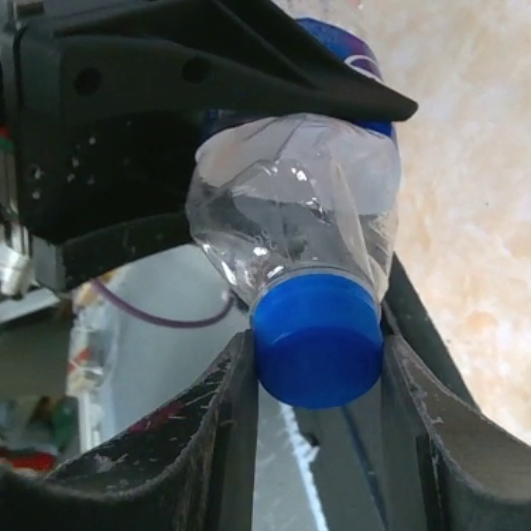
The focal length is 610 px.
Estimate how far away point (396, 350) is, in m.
0.13
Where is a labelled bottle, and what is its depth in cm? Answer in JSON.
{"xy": [293, 199], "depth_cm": 16.4}
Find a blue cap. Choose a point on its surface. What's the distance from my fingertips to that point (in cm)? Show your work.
Where the fingertips would meet: pixel (324, 348), depth ≈ 14.9 cm
Blue cap: pixel (317, 333), depth ≈ 13.1 cm
Ahead = object depth - fingertip depth = 13.1 - 14.9 = -1.8 cm
Right of the fingertips ≈ -0.1 cm
Down from the fingertips ≈ -0.6 cm
Straight-line distance = sqrt(ahead^2 + right^2 + down^2) = sqrt((-1.8)^2 + (-0.1)^2 + (-0.6)^2) = 1.9 cm
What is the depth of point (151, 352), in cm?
75.5
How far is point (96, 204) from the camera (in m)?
0.19
